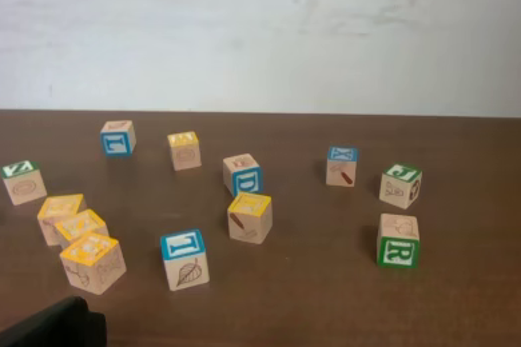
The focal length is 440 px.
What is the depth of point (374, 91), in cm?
61.7
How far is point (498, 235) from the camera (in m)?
0.393
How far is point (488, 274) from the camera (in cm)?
34.9
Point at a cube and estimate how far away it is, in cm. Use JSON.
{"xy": [182, 246], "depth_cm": 32.4}
